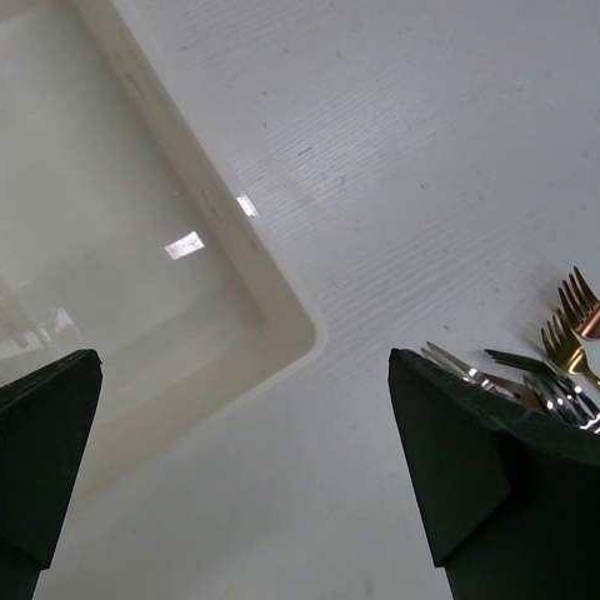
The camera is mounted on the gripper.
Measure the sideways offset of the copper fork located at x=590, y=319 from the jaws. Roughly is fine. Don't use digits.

right twenty-three centimetres

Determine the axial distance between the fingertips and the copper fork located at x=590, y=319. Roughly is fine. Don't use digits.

twelve centimetres

